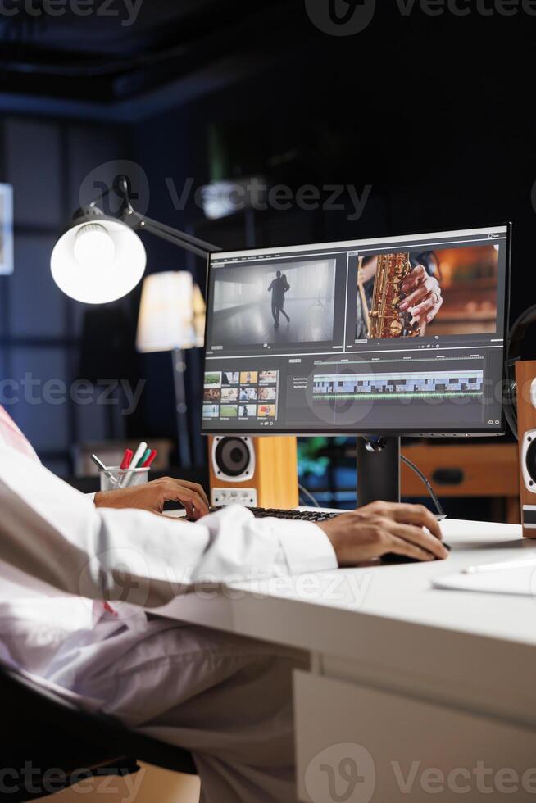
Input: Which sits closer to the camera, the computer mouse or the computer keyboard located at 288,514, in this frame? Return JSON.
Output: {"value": "computer mouse"}
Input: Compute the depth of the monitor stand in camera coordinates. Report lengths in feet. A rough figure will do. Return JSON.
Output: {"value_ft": 8}
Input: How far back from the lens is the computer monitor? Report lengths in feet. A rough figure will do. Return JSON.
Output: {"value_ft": 8}
